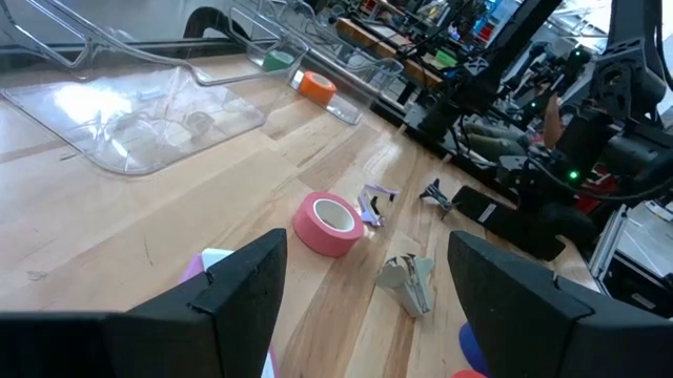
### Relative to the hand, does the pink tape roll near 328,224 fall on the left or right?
left

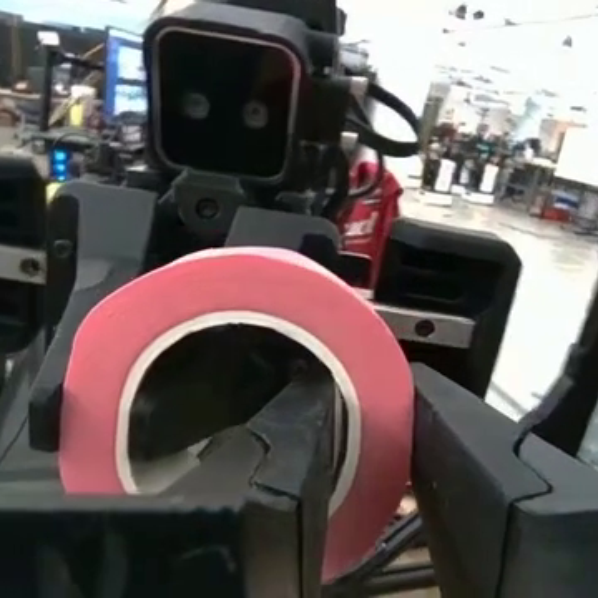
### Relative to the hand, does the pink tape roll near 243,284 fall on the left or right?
left

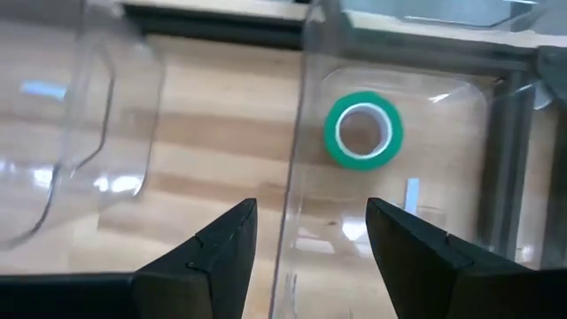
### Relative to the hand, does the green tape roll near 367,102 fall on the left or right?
right

